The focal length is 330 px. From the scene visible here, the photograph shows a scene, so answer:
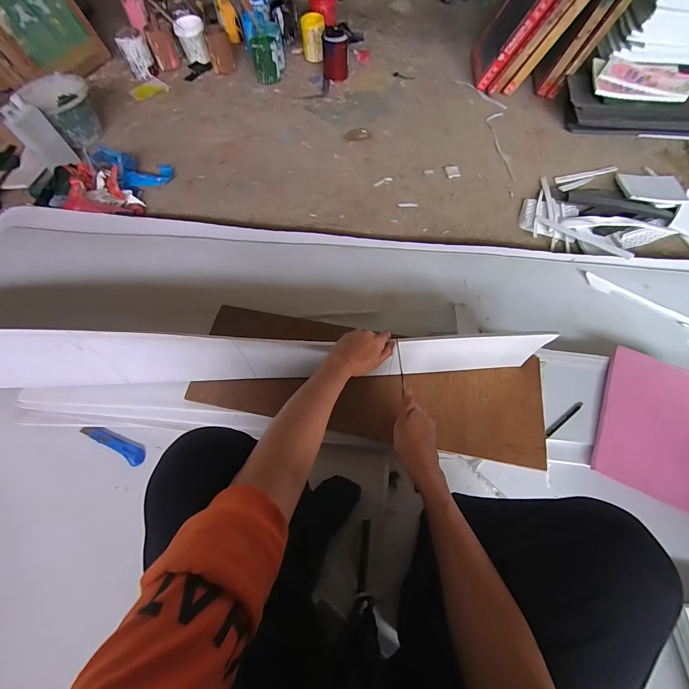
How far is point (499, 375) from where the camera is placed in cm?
65.7

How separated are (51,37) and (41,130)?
2.044 feet

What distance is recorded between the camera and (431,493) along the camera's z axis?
0.37 meters

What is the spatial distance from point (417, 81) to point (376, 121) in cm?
30.4

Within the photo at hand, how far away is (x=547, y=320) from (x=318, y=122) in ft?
3.73

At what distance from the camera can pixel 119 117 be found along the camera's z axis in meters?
1.34

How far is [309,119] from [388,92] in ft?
1.17

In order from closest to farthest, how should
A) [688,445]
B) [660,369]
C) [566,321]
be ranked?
[688,445], [660,369], [566,321]

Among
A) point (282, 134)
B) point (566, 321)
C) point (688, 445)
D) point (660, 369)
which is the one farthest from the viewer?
point (282, 134)

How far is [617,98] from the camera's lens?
42.13 inches

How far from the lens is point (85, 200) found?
1007 millimetres

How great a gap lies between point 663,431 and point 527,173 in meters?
0.90

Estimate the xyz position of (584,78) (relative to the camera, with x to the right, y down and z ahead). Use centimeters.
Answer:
(83.6, -92.8, 114.4)

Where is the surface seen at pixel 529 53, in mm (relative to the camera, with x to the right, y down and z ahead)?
(662, -1037, 1171)

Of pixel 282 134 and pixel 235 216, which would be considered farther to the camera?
pixel 282 134

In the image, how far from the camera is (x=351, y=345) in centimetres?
49.7

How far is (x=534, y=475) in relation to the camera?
1.963ft

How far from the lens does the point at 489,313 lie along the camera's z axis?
789mm

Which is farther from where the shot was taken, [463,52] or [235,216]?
[463,52]

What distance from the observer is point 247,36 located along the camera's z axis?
145.0 centimetres

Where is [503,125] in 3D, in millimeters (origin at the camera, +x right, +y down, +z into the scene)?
(586, -805, 1208)

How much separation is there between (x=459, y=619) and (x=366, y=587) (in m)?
0.32

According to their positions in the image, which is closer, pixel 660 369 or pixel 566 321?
pixel 660 369
